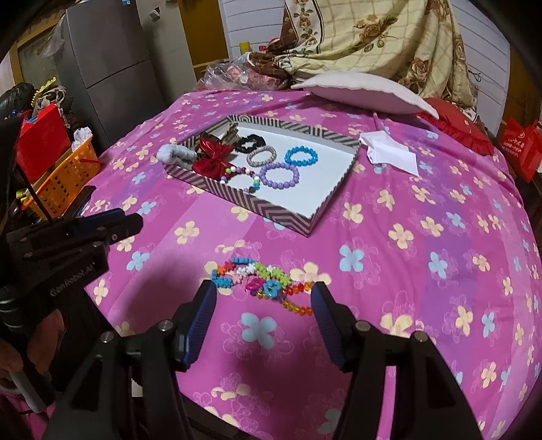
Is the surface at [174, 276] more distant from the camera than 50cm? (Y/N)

N

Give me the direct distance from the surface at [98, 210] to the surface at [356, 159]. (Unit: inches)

approx 22.3in

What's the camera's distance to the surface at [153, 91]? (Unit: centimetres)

I'd estimate 112.2cm.

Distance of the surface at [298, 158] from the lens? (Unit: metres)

It's roughly 0.365m from the lens.

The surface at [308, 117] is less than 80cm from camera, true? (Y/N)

Y

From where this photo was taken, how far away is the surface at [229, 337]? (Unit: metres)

Roughly 0.194m.

